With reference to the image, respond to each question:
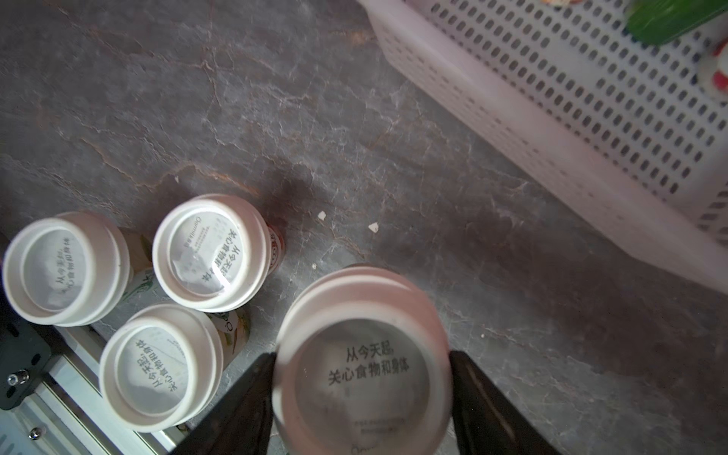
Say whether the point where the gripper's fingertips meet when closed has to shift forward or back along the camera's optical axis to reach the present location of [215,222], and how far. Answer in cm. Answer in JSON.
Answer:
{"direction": "forward", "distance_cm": 6.7}

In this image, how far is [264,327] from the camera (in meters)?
0.230

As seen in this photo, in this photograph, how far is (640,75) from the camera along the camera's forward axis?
21.7 cm

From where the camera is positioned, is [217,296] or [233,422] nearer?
[233,422]

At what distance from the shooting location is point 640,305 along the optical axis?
0.696 ft

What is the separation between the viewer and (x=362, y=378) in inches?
3.51

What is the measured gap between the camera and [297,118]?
241mm

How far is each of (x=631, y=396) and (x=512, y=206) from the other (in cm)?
17.1

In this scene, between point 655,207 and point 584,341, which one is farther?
point 584,341

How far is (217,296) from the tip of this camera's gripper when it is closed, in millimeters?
104

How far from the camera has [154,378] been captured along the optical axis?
0.169 metres

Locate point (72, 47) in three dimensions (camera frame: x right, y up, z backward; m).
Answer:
(-0.294, 0.168, -0.261)

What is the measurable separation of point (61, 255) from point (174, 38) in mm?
210

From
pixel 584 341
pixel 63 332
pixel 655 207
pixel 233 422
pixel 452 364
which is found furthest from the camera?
pixel 63 332

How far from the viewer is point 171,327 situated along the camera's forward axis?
153mm

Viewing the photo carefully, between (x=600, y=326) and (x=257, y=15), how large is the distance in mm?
407

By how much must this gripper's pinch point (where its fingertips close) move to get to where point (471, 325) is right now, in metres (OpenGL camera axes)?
(0.096, -0.031, -0.124)

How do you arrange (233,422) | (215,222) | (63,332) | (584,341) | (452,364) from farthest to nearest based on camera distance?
1. (63,332)
2. (584,341)
3. (215,222)
4. (452,364)
5. (233,422)

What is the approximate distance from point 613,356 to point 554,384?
53 mm

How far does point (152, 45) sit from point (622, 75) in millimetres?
439

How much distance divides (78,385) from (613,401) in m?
0.471

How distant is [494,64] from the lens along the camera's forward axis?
0.743ft

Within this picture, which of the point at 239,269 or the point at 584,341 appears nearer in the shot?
the point at 239,269

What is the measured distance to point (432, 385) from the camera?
8.4cm

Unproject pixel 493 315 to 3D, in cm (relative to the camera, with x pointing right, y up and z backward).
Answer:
(11.6, -7.4, -21.9)

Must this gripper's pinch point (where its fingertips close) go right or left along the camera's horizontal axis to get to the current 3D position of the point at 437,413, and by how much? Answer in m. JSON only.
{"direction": "right", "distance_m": 0.025}

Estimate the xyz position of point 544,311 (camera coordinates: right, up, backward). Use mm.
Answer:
(157, -70, -217)
